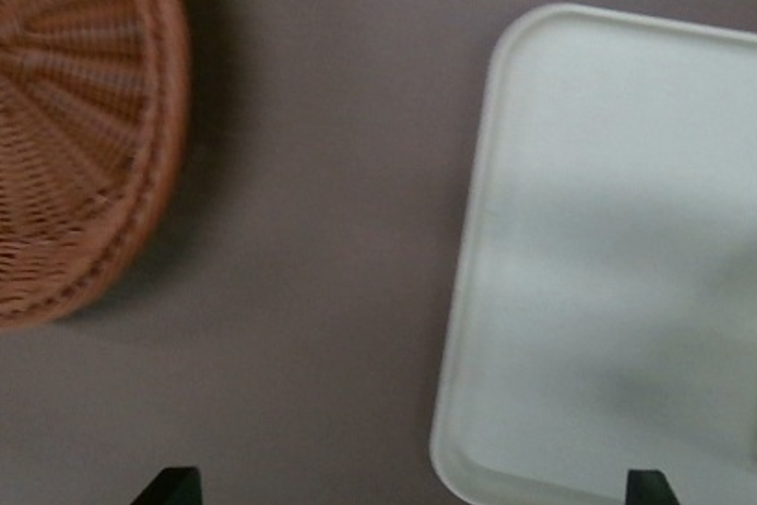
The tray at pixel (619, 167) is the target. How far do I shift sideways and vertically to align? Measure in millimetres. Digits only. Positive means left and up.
[-83, +60]
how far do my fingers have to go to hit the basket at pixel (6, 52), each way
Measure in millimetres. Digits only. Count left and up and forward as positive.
[+231, +118, +234]
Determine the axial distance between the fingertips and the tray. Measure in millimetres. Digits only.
192
